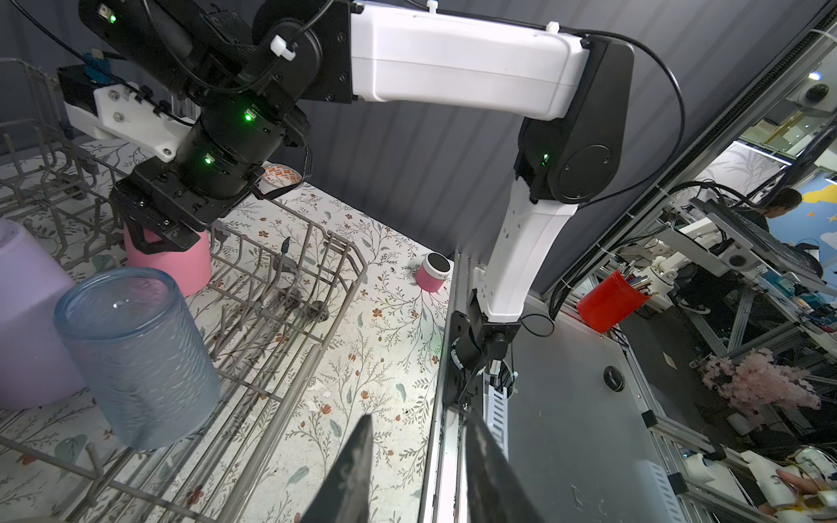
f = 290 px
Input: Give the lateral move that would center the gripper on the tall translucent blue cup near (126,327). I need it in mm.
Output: 195 millimetres to the left
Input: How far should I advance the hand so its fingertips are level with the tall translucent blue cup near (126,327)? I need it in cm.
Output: 9.9 centimetres
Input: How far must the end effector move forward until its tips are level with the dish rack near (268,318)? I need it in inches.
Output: 10.6 inches
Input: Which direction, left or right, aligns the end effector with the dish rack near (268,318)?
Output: left
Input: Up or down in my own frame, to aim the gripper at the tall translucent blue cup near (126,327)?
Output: down
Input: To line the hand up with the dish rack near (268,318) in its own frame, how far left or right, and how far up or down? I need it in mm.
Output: 202 millimetres to the left, then 158 millimetres down
